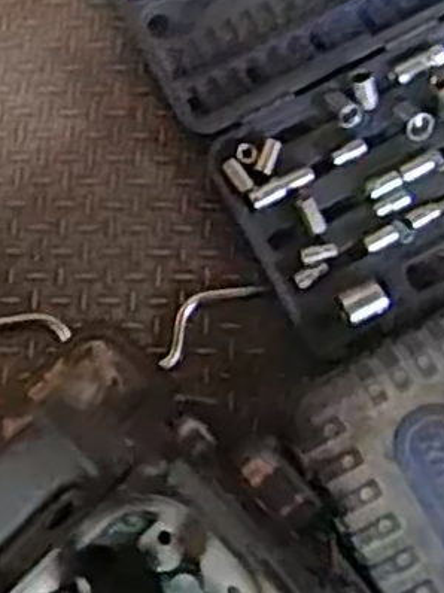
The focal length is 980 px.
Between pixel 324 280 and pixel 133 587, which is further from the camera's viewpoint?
pixel 324 280

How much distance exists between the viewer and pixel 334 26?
1141 mm

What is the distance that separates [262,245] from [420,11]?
1.112 ft

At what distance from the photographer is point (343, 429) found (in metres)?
1.052

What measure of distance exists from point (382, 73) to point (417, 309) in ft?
0.894

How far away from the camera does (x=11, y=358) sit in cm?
111.0

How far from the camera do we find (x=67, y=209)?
1.129 m

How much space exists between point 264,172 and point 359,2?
24.4 centimetres

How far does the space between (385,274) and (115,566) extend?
0.640 m

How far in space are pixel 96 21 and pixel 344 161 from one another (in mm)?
338

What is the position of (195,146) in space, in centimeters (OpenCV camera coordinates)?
(-3.0, -17.3, 112.3)

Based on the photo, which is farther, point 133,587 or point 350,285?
point 350,285

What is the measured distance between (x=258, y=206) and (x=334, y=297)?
0.429 ft

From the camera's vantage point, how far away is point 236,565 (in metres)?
0.546

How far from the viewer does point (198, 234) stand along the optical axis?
3.723ft

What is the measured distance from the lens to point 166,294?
1131 mm

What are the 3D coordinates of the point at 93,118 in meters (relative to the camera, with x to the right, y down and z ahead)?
(-0.152, -0.210, 1.135)

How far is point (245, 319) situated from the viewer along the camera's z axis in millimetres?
1133

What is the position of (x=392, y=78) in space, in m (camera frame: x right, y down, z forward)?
(0.197, -0.253, 1.132)

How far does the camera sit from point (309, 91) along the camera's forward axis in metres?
1.127
